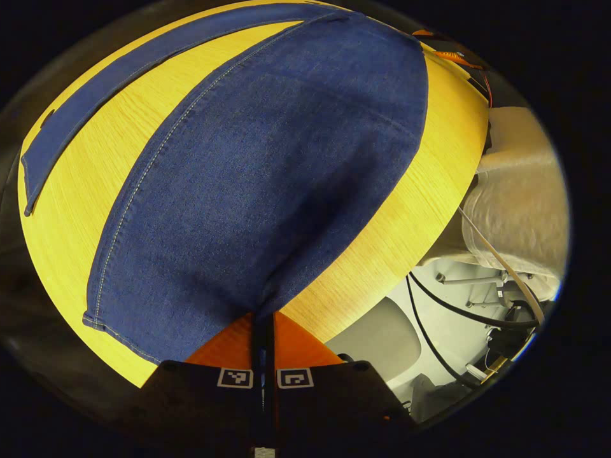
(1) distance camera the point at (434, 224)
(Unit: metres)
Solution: Approx. 0.155m.
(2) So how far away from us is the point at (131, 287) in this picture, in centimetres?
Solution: Approx. 11.3cm.
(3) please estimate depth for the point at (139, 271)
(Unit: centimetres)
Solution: Approx. 11.4cm.
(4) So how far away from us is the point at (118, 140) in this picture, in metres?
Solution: Approx. 0.107m.
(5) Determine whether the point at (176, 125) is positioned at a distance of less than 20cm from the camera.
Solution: Yep.
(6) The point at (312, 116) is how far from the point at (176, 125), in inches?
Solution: Approx. 3.9in.
